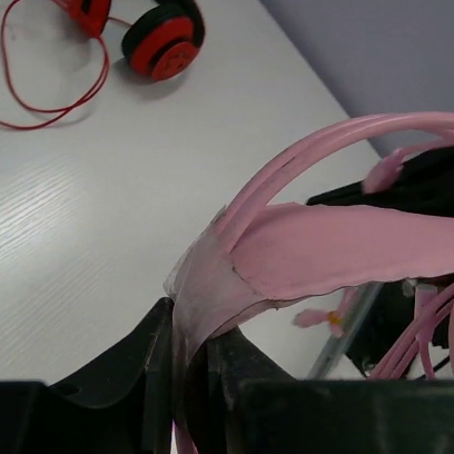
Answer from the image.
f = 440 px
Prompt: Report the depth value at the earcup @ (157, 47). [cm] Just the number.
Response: 48.4

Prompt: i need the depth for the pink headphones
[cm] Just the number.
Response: 12.1

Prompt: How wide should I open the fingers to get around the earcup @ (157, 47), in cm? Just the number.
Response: 8.5

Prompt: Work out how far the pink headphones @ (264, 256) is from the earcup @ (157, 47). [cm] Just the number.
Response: 44.0

